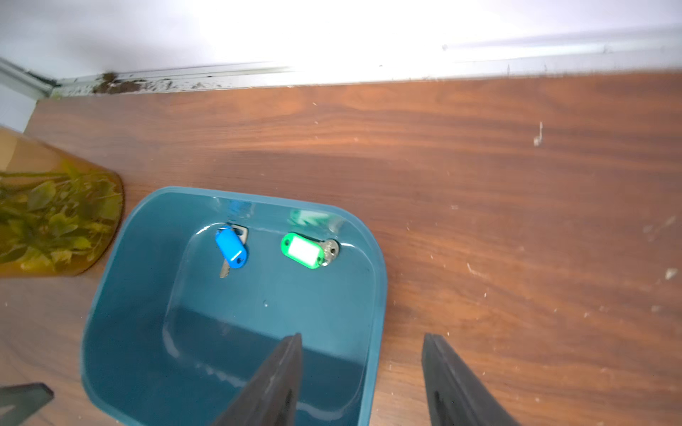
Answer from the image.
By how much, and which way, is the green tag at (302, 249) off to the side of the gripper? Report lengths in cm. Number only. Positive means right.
-4.6
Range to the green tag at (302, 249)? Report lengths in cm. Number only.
22.7
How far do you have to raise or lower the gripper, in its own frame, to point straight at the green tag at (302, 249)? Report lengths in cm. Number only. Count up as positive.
-4.2
